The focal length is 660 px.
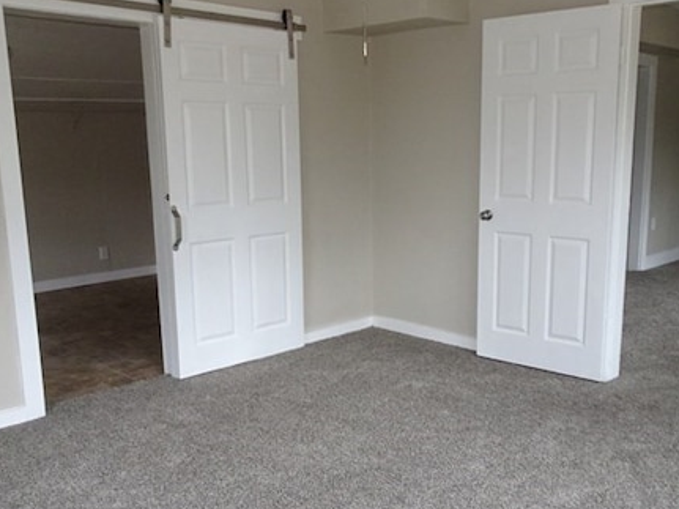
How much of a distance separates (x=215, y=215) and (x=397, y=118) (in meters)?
1.40

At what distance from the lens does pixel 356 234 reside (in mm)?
4657

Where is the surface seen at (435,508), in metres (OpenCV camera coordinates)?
(0.35, 0.93, 2.43)

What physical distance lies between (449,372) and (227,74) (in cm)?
212

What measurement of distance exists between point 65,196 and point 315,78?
3.02m

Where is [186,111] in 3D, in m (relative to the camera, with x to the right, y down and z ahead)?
(-0.83, -0.78, 3.66)

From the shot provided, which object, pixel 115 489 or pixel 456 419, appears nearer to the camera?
pixel 115 489

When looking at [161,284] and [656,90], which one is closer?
[161,284]

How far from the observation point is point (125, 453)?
9.75 feet

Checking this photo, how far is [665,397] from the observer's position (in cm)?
331

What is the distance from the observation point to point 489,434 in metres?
3.00

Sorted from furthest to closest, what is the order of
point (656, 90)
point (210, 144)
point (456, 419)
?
1. point (656, 90)
2. point (210, 144)
3. point (456, 419)

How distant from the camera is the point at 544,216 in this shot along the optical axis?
363 centimetres

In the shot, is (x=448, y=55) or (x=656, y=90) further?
(x=656, y=90)

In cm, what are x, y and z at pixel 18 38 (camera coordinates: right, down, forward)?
(-195, -131, 415)

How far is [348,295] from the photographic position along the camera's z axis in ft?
15.4

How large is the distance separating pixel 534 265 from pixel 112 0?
2.64m

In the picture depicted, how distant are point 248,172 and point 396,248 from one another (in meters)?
1.21

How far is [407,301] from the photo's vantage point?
181 inches

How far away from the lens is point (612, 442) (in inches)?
113

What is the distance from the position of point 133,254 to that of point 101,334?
1932 millimetres

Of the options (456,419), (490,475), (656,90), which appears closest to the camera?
(490,475)

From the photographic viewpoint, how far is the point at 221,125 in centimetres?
380
